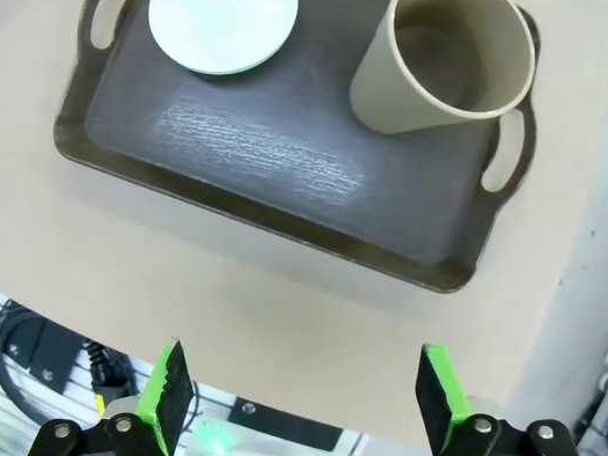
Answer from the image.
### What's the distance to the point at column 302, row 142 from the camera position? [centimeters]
34.8

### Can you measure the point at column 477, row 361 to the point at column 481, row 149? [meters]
0.211

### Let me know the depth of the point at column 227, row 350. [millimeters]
368

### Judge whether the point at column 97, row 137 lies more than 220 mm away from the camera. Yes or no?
Yes.

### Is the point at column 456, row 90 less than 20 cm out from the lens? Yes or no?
No.

